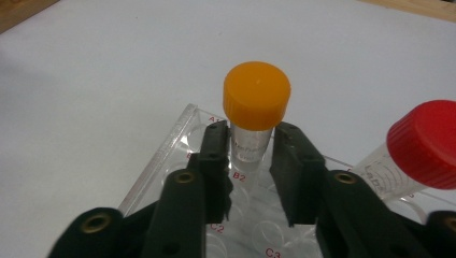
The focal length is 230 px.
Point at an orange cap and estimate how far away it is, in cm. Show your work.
Location: (257, 89)
Endpoints: (257, 61), (257, 130)
Size in the image = 130 − 61 = 69 px
Real size ≈ 1.8 cm
Distance from the camera = focal length × real size / size in the image = 230 × 1.8 / 69 = 6.0 cm
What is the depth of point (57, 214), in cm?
16.4
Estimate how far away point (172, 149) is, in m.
0.19
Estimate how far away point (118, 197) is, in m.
0.17
